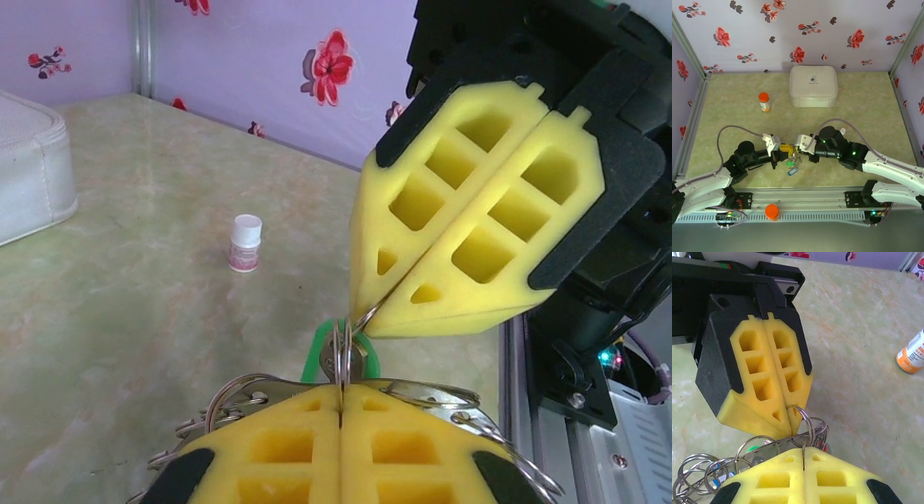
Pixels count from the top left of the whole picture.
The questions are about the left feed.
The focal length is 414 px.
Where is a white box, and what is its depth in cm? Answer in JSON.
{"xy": [26, 169], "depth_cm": 34.3}
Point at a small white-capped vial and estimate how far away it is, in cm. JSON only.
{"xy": [243, 243], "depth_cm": 38.3}
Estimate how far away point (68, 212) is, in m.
0.41
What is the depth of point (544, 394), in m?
0.34
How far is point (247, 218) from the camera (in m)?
0.39
